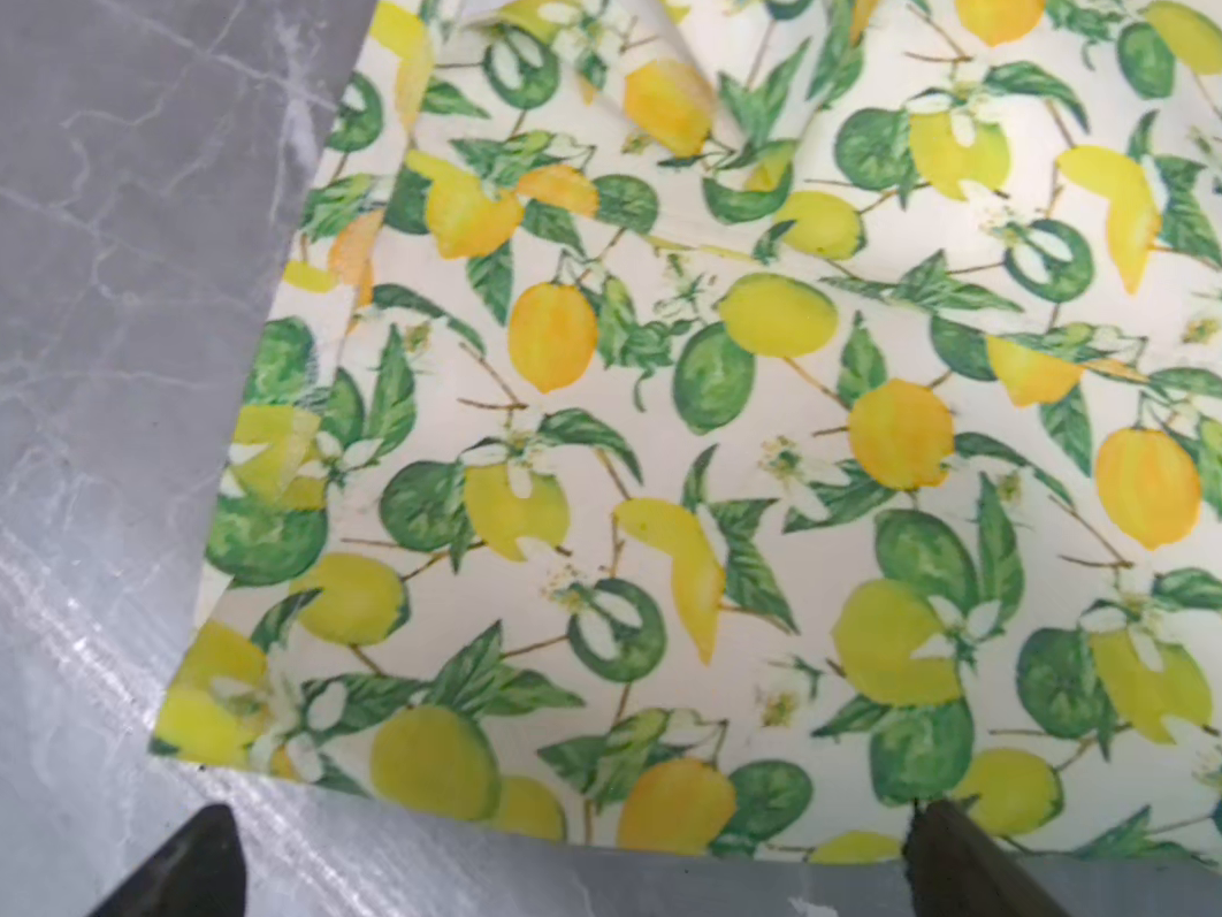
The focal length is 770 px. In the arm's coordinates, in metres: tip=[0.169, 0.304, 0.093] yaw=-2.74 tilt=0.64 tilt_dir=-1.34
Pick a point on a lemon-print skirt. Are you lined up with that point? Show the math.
Lemon-print skirt: at (982, 343)
Where the gripper would land if lowered vertically: (547, 745)
Gap right in the picture ≈ 0.097 m
Gap up in the picture ≈ 0.077 m
Picture right, in the arm's axes = (cos(yaw), sin(yaw)) = (cos(-2.74), sin(-2.74)) = (-0.920, -0.391)
Picture up, in the arm's axes = (-sin(yaw), cos(yaw)) = (0.391, -0.920)
Move = gap right × picture right + gap up × picture up = 0.097 × (-0.920, -0.391) + 0.077 × (0.391, -0.920) = (-0.059, -0.109) m
Target = tip + move = (0.169, 0.304) + (-0.059, -0.109) = (0.110, 0.195) m
Length of the move = √((-0.059)² + (-0.109)²) = 0.124 m
Lined up (within 0.02 m)? 0.124 ≥ 0.02, so no
